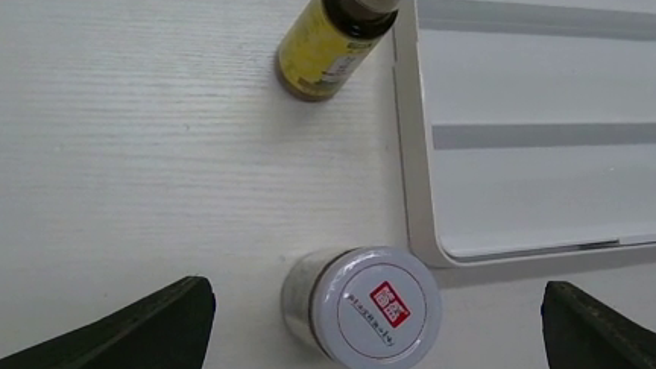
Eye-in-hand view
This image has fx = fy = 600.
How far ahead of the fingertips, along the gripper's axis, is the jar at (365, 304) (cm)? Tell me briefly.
Close to 6.3 cm.
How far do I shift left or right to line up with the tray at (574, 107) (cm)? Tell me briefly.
13.4 cm to the right.
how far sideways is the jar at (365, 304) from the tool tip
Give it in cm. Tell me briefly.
Best guess: 0.9 cm to the left.
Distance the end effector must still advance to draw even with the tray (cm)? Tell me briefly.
26.2 cm or so.
